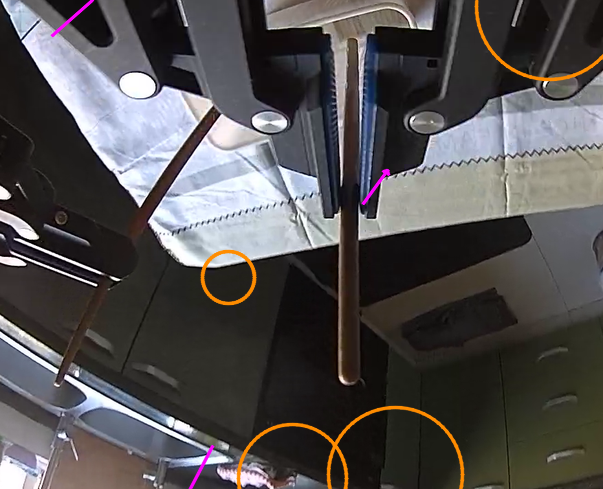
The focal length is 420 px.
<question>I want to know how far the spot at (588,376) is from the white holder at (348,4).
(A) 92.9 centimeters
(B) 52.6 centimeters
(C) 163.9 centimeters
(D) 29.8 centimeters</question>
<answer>C</answer>
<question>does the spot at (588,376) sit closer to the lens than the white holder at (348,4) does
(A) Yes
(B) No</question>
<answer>B</answer>
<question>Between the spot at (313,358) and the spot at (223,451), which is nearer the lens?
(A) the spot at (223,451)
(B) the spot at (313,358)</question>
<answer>A</answer>
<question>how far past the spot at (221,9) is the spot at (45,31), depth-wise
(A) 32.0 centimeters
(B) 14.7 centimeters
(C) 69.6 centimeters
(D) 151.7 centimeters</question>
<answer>A</answer>
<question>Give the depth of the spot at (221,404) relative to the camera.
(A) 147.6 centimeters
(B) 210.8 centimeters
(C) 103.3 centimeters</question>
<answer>C</answer>
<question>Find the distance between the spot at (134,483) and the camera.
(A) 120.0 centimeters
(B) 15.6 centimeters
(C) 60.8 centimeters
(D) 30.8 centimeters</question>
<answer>A</answer>
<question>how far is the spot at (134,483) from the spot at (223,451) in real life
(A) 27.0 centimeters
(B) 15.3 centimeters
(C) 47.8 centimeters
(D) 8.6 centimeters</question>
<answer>C</answer>
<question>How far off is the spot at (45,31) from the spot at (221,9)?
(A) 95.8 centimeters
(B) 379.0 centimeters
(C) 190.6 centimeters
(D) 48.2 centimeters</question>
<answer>D</answer>
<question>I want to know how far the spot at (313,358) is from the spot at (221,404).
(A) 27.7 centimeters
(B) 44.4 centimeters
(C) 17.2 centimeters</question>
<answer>B</answer>
